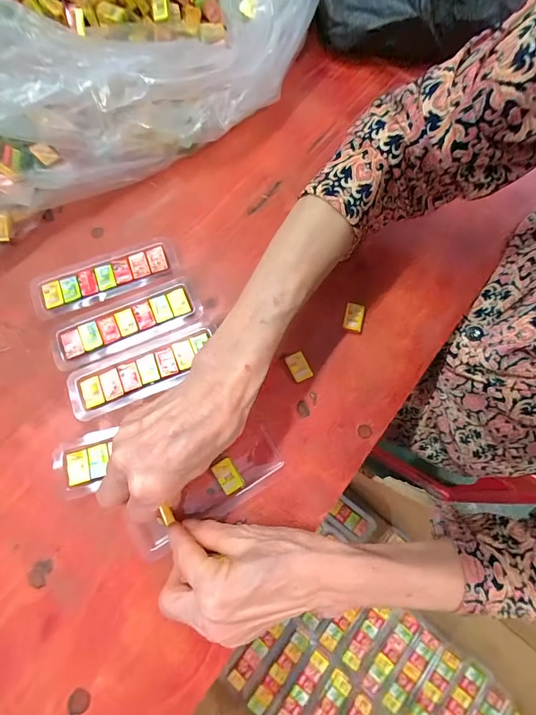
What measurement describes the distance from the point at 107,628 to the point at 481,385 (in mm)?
383

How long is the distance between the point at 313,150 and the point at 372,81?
0.125 metres

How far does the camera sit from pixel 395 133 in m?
0.235

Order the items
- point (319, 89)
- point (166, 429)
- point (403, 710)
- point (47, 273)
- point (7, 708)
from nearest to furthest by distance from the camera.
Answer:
point (166, 429), point (7, 708), point (47, 273), point (319, 89), point (403, 710)

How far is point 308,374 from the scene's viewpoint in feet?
1.025

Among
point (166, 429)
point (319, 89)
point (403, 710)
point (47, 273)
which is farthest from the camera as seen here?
point (403, 710)

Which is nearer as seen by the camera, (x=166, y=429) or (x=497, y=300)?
(x=166, y=429)

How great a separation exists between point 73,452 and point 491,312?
399mm

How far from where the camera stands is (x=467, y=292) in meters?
0.342

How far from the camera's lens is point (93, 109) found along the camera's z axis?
31.6 centimetres

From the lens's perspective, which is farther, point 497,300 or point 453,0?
point 453,0

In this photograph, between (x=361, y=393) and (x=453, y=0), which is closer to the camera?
(x=361, y=393)

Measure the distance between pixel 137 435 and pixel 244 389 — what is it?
73mm

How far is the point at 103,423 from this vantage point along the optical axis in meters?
0.299

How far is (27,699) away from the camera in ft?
0.843

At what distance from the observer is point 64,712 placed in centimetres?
25.3

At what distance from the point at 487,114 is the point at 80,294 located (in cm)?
34.3

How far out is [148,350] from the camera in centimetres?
31.9

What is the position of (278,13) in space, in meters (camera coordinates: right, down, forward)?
(0.011, -0.360, 0.368)

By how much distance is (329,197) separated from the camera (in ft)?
0.799

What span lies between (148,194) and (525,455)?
0.469 metres

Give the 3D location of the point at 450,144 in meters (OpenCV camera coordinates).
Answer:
(0.117, -0.136, 0.225)

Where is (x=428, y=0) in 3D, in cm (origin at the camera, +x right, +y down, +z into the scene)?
(16.9, -37.6, 37.0)
